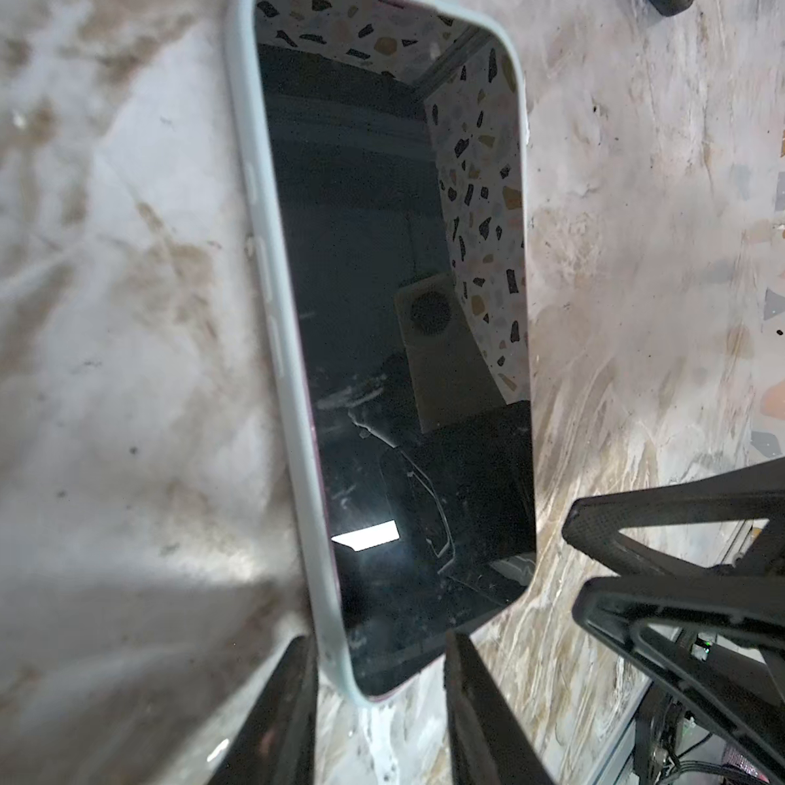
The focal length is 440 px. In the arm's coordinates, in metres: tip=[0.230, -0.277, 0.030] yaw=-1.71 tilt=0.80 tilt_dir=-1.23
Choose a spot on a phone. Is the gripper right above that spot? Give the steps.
Phone: at (377, 91)
Spot straight below the gripper: (345, 642)
Error right in the image ≈ 0.011 m
Error up in the image ≈ 0.115 m
Image right, in the arm's axes = (cos(yaw), sin(yaw)) = (cos(-1.71), sin(-1.71)) = (-0.139, -0.990)
Image up, in the arm's axes = (-sin(yaw), cos(yaw)) = (0.990, -0.139)
Move = error right × image right + error up × image up = 0.011 × (-0.139, -0.990) + 0.115 × (0.990, -0.139) = (0.112, -0.027) m
New position = tip + move = (0.230, -0.277) + (0.112, -0.027) = (0.342, -0.304) m
Length of the move = √(0.112² + (-0.027)²) = 0.115 m
Lined up (within 0.02 m)? 0.115 ≥ 0.02, so no
